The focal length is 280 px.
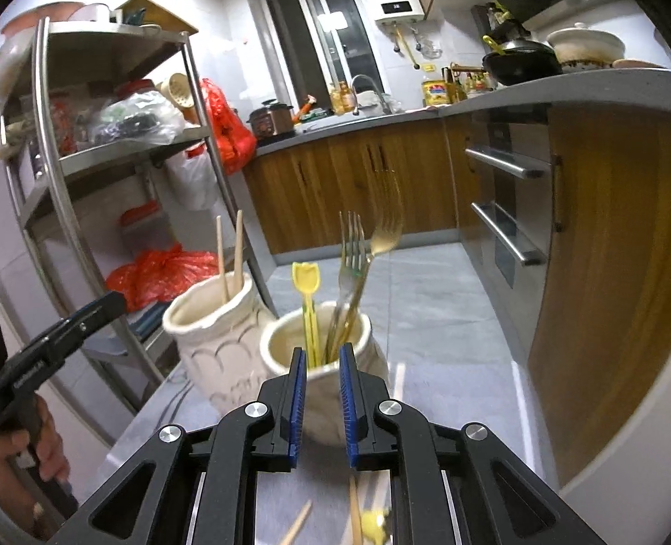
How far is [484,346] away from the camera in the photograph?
2.874 feet

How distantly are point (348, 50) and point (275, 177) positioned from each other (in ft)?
4.063

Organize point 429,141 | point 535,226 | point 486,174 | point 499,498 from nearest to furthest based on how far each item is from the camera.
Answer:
point 499,498 < point 535,226 < point 486,174 < point 429,141

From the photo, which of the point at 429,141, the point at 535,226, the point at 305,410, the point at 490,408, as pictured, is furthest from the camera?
the point at 429,141

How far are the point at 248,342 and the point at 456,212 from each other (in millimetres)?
1572

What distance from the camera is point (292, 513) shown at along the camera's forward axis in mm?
155

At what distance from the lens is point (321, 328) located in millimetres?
221

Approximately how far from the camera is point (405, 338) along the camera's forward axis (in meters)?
1.034

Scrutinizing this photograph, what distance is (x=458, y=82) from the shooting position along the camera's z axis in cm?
138.6

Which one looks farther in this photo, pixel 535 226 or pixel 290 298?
pixel 290 298

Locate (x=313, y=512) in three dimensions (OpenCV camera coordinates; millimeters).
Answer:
(-14, 178, 153)

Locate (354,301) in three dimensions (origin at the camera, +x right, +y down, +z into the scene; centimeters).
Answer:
(1.4, 2.1, 20.6)

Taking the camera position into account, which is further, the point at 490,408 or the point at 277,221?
the point at 277,221

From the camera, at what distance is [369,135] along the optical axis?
1395 mm

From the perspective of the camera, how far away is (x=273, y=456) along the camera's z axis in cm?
6.2

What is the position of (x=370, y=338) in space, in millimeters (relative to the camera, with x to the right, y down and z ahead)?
(24, 43, 183)

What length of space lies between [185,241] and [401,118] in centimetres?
122.0

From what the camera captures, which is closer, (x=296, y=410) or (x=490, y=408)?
(x=296, y=410)

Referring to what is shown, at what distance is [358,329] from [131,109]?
0.666 metres

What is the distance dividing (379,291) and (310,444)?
46.23 inches

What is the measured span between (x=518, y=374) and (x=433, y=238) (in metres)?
1.485

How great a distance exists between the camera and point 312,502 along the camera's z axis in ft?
0.531

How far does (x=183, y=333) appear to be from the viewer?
174 millimetres
